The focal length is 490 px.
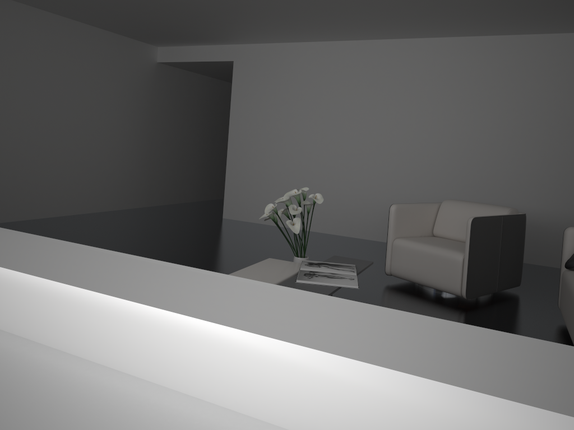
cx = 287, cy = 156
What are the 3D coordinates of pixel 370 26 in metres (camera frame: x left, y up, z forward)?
(-0.94, 1.45, 5.52)

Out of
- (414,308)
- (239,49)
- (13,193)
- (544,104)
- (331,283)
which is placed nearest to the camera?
(331,283)

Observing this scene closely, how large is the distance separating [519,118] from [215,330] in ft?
18.8

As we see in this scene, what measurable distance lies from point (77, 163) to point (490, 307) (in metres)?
5.19

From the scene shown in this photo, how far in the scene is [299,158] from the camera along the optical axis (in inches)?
259

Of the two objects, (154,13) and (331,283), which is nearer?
(331,283)

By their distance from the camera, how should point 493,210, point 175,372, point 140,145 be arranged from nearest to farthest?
point 175,372 → point 493,210 → point 140,145

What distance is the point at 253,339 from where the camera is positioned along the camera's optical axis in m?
0.36

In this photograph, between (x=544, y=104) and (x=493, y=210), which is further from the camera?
(x=544, y=104)

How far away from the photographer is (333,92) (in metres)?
6.39

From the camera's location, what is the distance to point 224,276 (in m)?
0.72

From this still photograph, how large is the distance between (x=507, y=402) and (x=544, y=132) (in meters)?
5.71

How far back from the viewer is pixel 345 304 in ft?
1.43

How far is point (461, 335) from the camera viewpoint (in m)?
0.38

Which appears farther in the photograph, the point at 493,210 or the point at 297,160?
the point at 297,160

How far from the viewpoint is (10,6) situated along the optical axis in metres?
5.49

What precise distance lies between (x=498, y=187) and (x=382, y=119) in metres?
1.55

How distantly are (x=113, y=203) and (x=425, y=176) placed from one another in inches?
170

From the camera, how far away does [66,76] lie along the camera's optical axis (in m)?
6.22

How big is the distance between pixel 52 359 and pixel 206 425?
0.17 metres

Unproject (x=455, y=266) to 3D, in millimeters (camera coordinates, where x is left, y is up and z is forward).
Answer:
(-1252, -826, 3668)

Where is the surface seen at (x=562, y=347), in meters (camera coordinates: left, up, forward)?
(-0.30, -0.21, 0.53)

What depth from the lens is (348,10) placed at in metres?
4.99
